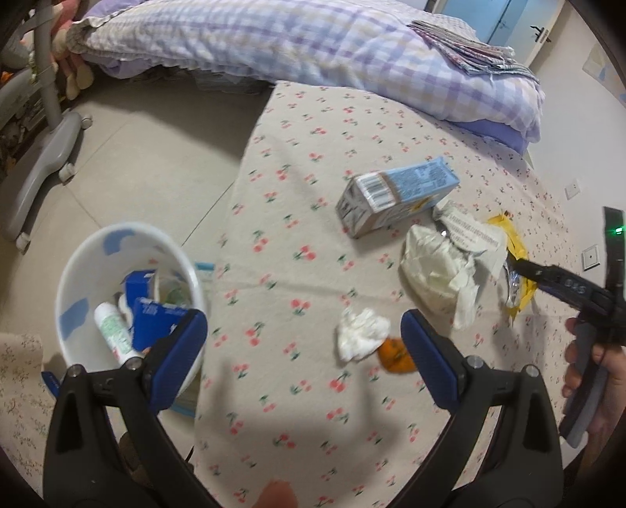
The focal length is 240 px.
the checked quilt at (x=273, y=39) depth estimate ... 33 centimeters
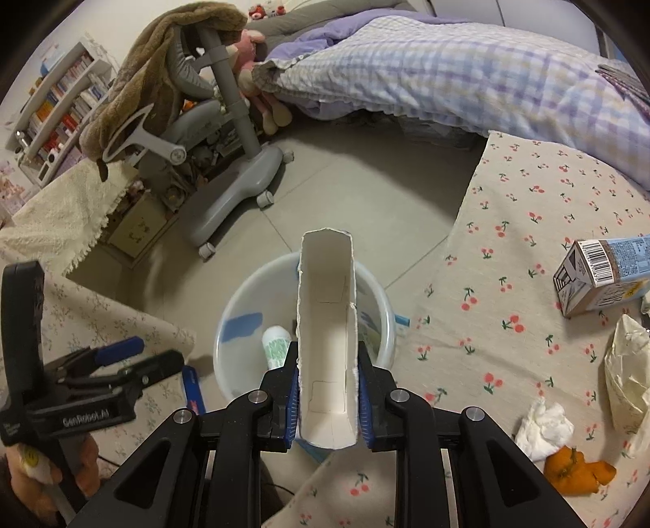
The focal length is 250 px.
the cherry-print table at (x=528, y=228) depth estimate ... 16 centimeters
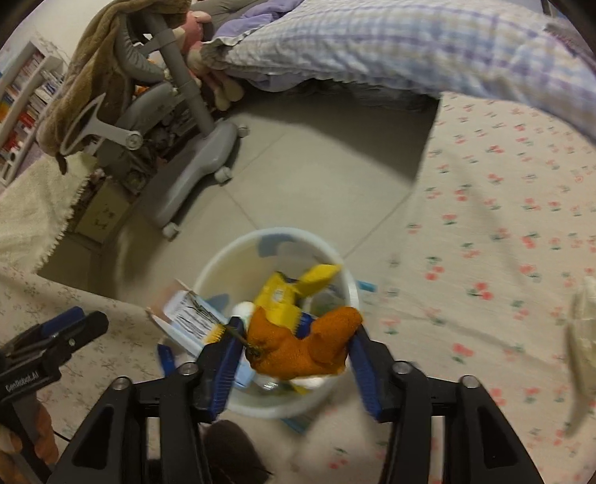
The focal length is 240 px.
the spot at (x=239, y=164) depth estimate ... 94 centimeters
